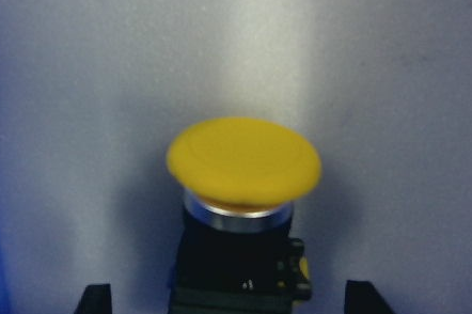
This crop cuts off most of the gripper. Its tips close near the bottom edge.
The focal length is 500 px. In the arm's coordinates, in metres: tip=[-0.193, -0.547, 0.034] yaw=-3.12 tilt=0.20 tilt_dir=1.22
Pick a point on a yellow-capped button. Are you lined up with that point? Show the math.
Yellow-capped button: at (248, 165)
Spot straight below the gripper: (226, 303)
Error right in the image ~ 0.005 m
Error up in the image ~ 0.056 m
Image right, in the arm's axes = (cos(yaw), sin(yaw)) = (cos(-3.12), sin(-3.12)) = (-1.000, -0.022)
Image up, in the arm's axes = (-sin(yaw), cos(yaw)) = (0.022, -1.000)
Move = error right * image right + error up * image up = 0.005 * (-1.000, -0.022) + 0.056 * (0.022, -1.000) = (-0.004, -0.056) m
New position = tip + move = (-0.193, -0.547) + (-0.004, -0.056) = (-0.197, -0.603) m
Length of the move = sqrt((-0.004)**2 + (-0.056)**2) = 0.056 m
Lined up (within 0.02 m)? 0.056 >= 0.02, so no
